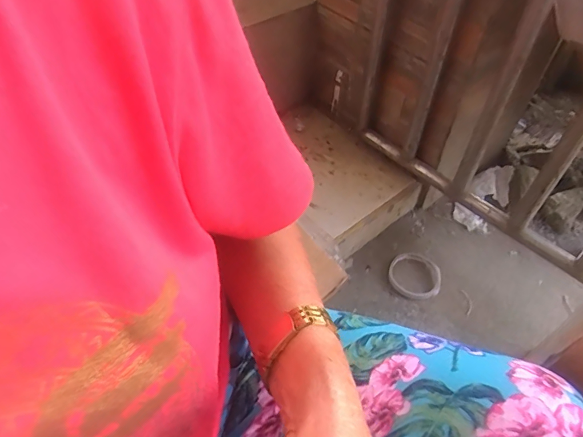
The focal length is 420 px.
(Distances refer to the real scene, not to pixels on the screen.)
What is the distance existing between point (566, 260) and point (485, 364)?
0.407 meters

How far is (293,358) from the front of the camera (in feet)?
0.706

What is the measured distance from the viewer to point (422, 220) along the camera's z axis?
2.509 ft

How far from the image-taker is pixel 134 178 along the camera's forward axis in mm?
173

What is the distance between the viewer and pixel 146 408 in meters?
0.184

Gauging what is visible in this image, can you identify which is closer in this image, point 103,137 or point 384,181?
point 103,137

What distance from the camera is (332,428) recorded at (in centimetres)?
17.3

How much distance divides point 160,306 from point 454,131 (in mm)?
619

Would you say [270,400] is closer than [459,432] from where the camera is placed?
No

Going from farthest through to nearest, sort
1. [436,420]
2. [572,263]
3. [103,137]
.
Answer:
[572,263], [436,420], [103,137]

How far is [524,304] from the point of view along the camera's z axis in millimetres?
635

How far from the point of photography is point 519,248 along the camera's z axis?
74.2 cm

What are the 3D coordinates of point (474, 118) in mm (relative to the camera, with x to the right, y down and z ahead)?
(272, -148, 630)

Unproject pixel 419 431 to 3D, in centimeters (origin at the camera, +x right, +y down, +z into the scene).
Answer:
(7.6, 12.6, 25.2)

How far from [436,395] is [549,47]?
0.889 m

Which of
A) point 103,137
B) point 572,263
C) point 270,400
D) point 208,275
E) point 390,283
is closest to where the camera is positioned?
point 103,137

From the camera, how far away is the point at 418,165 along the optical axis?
70.4cm

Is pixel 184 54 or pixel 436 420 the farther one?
pixel 436 420

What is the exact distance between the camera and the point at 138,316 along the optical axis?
0.567 feet

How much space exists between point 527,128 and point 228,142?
3.285ft

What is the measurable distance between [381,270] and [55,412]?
586 millimetres

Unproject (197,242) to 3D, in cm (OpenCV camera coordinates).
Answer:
(-4.7, 1.2, 21.0)

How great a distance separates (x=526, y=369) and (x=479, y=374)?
0.028 metres
